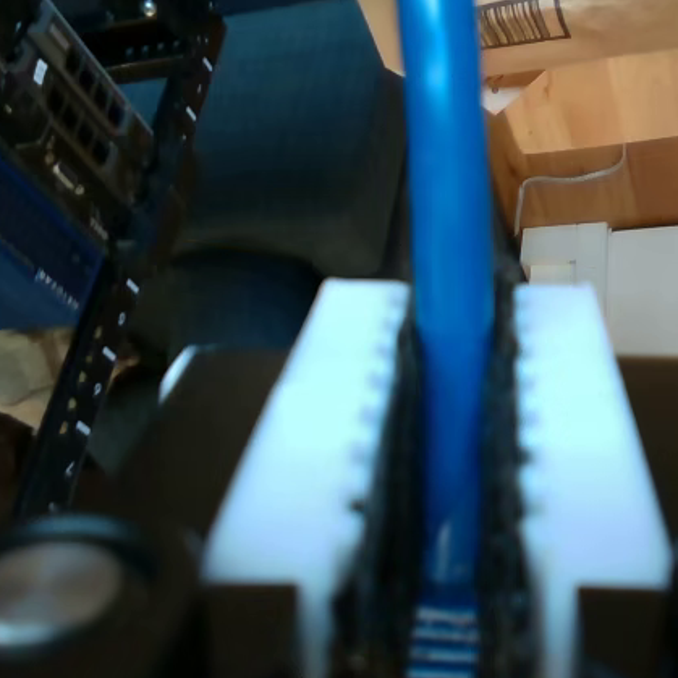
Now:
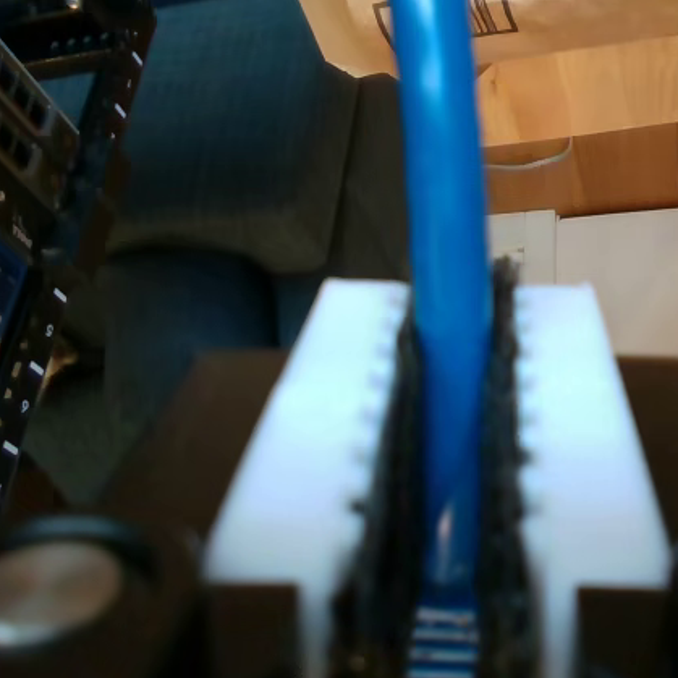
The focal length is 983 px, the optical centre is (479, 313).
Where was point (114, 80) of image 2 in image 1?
[185, 83]
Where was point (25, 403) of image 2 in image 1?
[97, 386]
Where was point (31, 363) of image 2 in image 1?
[104, 348]
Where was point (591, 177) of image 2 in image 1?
[644, 188]
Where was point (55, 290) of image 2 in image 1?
[128, 281]
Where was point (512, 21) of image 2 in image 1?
[564, 28]
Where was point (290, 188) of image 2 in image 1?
[347, 195]
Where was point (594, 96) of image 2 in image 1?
[645, 103]
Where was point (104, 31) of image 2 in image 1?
[176, 38]
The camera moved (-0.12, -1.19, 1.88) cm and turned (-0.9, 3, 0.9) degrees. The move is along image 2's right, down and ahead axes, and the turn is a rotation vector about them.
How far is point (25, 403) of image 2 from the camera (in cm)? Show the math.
Match in image 1: (97, 386)
Lens distortion: small
Corrected for the turn = (97, 386) rotated by (0.9, -3, -0.9) degrees = (38, 378)
Parallax in y = 378 - 403 = -25 px
Pixels from centre = 378 - 313 = 65 px
Depth = (focal length · move down - pixels from centre · move ahead) / parallax = (983 · (-1.19) - 65 · 1.88) / (-25) = (-1169.77 - 122.2) / (-25) = -1291.97 / (-25) = 51.7 cm
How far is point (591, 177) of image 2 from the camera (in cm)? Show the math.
Match in image 1: (644, 188)
Lens distortion: small
Corrected for the turn = (644, 188) rotated by (0.9, -3, -0.9) degrees = (590, 171)
Parallax in y = 171 - 177 = -6 px, too small to triangulate
Depth ≈ 234.6 cm
